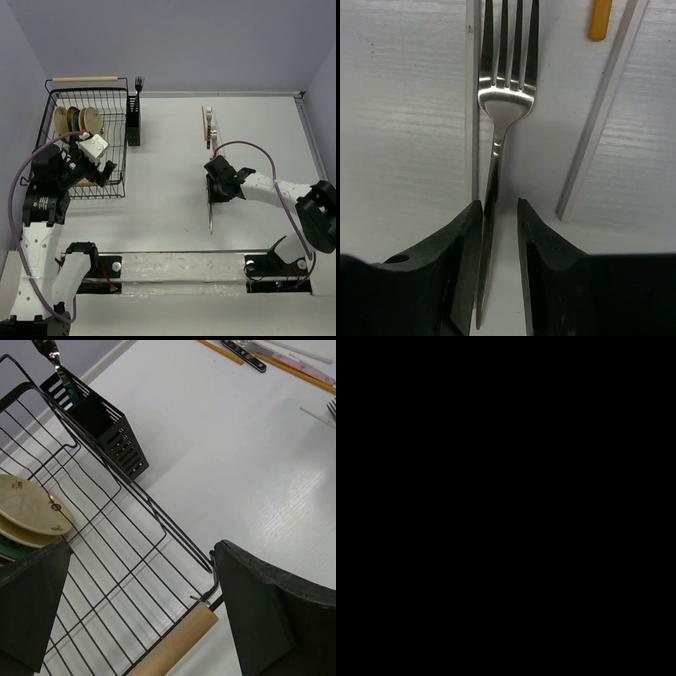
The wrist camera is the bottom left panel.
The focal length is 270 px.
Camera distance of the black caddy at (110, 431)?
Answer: 32.6 cm
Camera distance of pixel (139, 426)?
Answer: 52.4 cm
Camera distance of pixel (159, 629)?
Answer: 38.6 cm
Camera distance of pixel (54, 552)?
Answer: 12.5 cm
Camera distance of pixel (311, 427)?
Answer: 44.3 cm
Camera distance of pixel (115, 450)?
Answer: 35.4 cm
